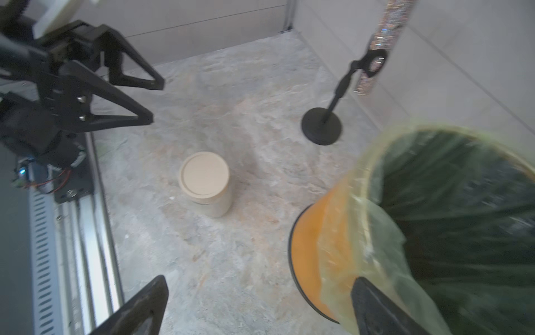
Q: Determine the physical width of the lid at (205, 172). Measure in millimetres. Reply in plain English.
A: The width of the lid at (205, 172) is 79 millimetres.
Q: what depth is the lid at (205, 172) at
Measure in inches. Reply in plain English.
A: The camera sees the lid at (205, 172) at a depth of 12.3 inches.
